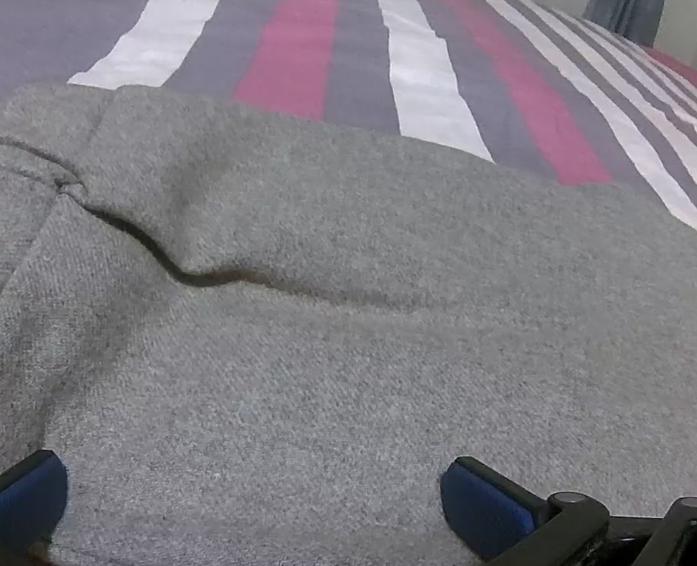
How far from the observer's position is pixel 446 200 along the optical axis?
245 millimetres

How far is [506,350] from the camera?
0.184 m

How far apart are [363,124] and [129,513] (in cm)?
25.5

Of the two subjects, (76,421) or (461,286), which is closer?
(76,421)

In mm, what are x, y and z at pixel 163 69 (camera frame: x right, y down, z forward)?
(-110, -134, 325)

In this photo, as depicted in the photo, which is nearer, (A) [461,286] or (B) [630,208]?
(A) [461,286]

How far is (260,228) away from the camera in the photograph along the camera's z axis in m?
0.194

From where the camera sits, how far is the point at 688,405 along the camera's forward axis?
0.196 m

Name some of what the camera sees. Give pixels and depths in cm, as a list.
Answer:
- striped pink-and-purple bedspread (312, 20): 47.0 cm
- grey knit pants (297, 313): 17.2 cm

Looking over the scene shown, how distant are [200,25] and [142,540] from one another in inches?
15.50

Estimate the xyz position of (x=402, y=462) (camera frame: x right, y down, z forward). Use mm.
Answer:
(15, 45, 141)

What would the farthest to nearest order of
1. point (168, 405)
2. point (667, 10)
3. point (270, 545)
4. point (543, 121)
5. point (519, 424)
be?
1. point (667, 10)
2. point (543, 121)
3. point (519, 424)
4. point (168, 405)
5. point (270, 545)

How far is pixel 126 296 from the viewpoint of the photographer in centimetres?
15.5

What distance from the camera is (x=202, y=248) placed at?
17.8cm

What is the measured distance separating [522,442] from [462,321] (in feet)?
0.157

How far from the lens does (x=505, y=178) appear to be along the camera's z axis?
0.276 meters

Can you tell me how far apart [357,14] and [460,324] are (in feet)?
1.445

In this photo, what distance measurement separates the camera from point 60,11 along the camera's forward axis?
1.263 ft
